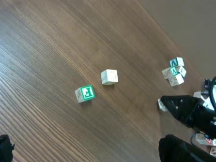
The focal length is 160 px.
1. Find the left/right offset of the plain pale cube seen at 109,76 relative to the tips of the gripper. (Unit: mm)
right: 52 mm
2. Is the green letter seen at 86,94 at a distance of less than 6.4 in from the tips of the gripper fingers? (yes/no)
no
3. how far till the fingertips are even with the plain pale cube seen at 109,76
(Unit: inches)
about 11 in
